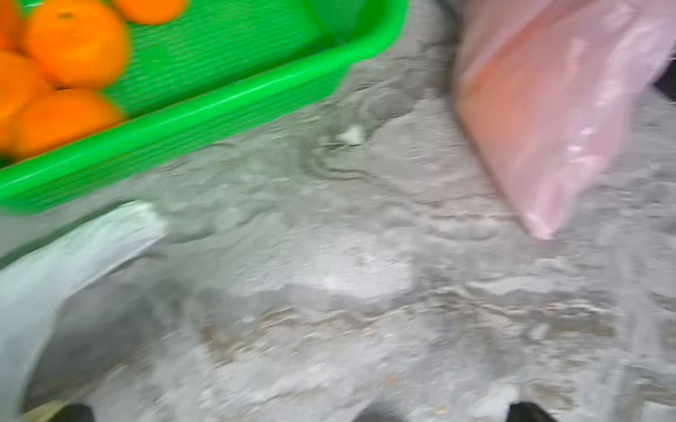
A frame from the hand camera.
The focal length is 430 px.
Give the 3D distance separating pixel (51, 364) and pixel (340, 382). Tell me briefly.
From pixel (51, 364) to pixel (340, 382) it is 7.6 inches.

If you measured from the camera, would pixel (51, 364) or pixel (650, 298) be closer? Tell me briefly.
Between pixel (650, 298) and pixel (51, 364), the nearer to the camera turns out to be pixel (51, 364).

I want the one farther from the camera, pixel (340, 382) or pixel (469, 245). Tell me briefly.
Checking pixel (340, 382) against pixel (469, 245), the farther from the camera turns out to be pixel (469, 245).

